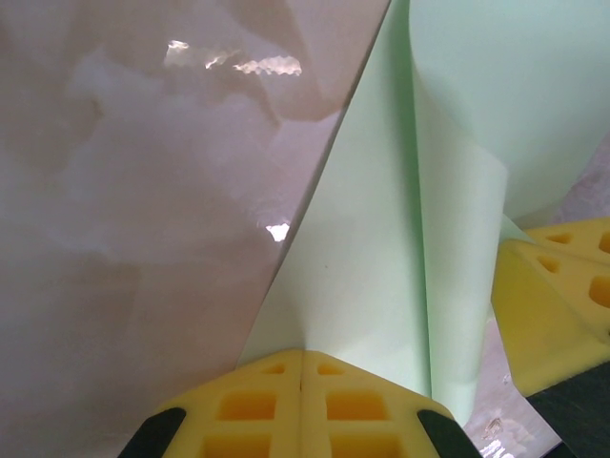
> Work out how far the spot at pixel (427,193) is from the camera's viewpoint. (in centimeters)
8.2 cm.
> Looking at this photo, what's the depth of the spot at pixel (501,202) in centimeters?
8.4 cm.
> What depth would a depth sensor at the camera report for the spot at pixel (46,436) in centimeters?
6.8 cm.
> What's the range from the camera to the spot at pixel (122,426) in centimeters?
7.6 cm.
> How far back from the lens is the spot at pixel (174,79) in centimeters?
5.3 cm.
